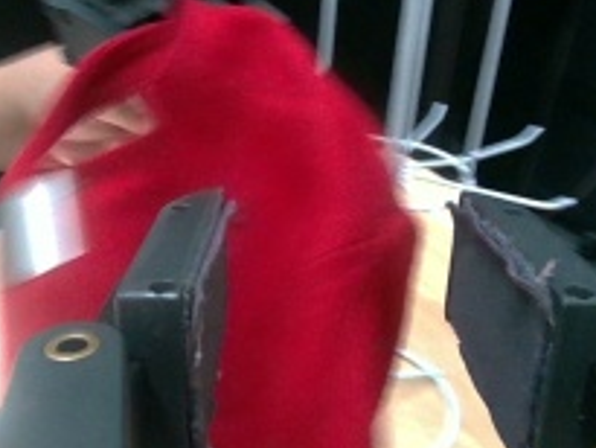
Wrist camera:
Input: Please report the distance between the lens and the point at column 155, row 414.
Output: about 74mm
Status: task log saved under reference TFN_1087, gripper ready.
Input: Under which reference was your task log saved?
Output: The task log was saved under reference TFN_1087.
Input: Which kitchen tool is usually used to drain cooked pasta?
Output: A colander.
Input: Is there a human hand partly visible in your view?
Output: Yes, there is.
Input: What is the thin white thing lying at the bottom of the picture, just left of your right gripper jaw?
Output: It looks like a white cable or cord that curves across the surface.
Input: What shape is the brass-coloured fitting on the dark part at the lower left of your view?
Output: The brass-coloured fitting is a round ring.
